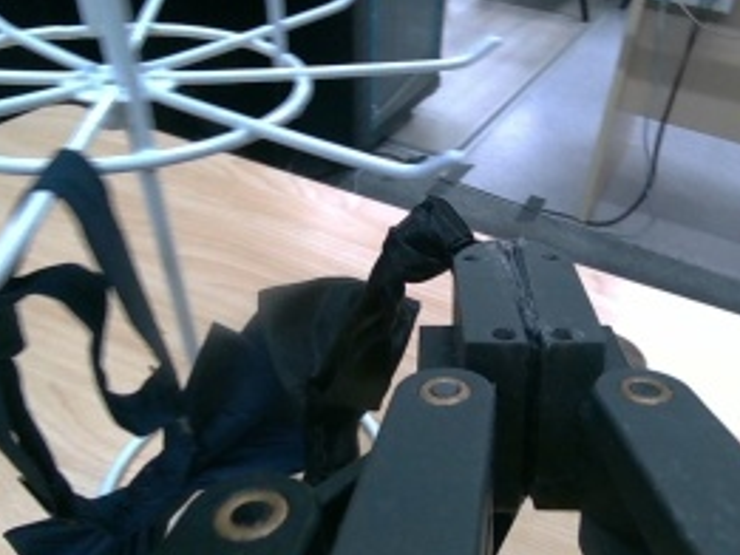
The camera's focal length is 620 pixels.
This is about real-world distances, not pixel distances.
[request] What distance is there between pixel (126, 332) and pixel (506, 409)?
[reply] 34.6 centimetres
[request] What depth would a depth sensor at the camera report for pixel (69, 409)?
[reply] 34.6 centimetres
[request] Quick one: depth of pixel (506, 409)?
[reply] 8.0 centimetres
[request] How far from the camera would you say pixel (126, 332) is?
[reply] 38.7 centimetres
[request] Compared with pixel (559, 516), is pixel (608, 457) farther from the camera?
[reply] no
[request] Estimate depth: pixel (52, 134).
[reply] 57.0 centimetres
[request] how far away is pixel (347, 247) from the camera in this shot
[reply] 44.8 centimetres
